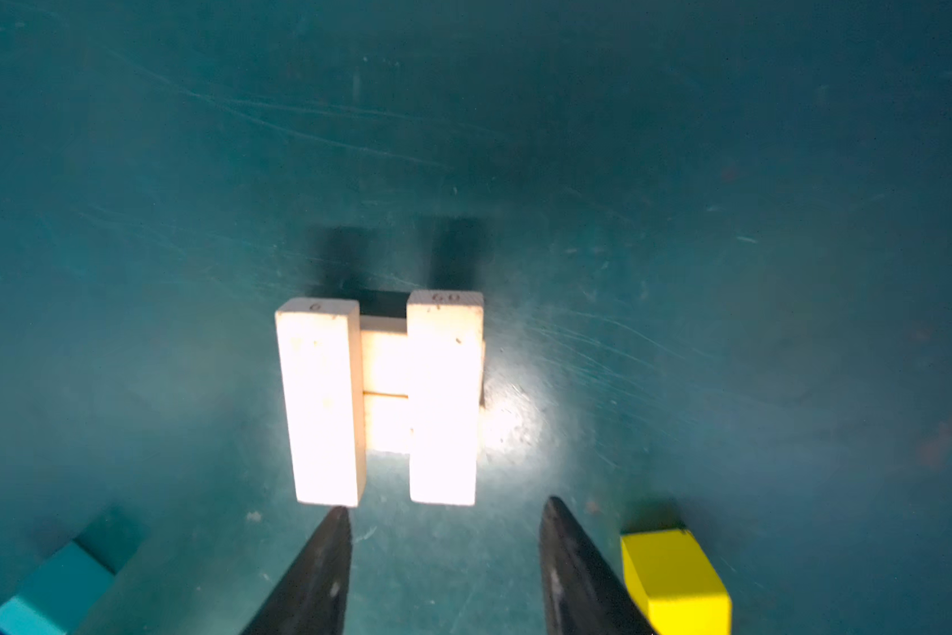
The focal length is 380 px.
gap between jaw tips and the teal cube @ (x=52, y=601), in meters? Digits only. -> 0.230
